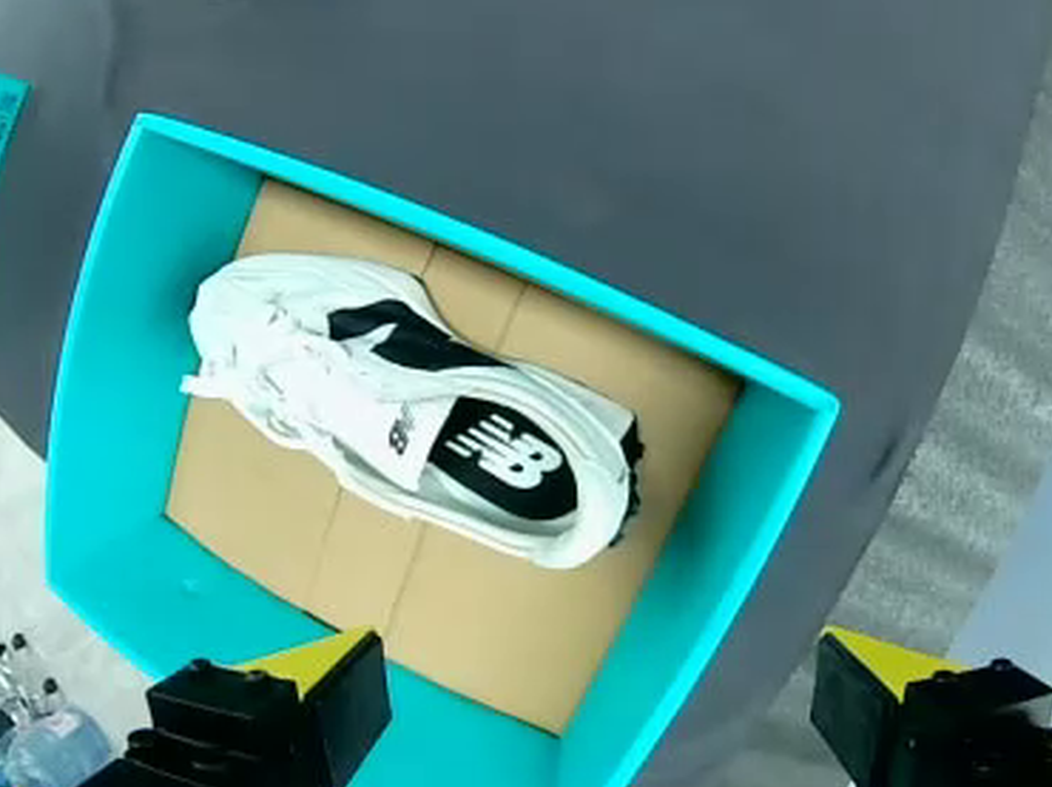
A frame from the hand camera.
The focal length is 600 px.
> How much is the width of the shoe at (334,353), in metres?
0.092
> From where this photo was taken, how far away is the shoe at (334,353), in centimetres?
26.7
